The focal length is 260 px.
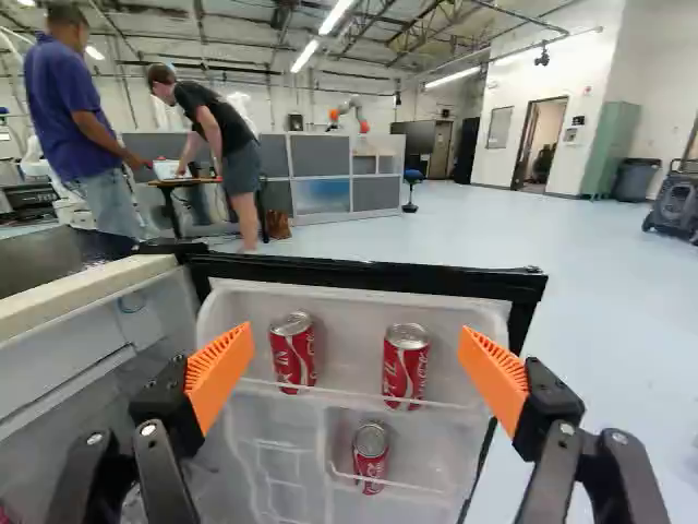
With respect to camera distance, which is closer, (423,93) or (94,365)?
(94,365)

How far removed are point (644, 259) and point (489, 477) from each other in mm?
3136

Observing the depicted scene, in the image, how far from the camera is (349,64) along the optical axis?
7139mm

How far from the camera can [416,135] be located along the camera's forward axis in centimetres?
744.8

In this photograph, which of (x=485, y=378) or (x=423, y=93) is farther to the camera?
(x=423, y=93)

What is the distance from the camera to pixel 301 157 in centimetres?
350.6

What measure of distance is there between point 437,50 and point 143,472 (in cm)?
1003.6

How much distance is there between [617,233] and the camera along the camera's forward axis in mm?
3356

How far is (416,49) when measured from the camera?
7224mm

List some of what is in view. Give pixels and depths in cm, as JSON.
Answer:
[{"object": "red cans", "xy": [404, 370], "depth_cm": 32.5}]

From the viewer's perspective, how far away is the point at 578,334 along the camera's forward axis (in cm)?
149.8

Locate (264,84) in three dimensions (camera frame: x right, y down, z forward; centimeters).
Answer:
(-239.2, -479.6, 657.4)

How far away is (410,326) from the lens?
13.30 inches

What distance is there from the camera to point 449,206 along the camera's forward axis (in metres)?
5.094

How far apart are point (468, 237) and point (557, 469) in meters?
3.496

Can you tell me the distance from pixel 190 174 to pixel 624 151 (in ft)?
25.756

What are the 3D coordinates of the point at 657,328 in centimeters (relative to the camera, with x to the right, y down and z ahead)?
(182.8, 33.5, 153.8)

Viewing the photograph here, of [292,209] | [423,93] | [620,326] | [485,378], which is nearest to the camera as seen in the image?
[485,378]
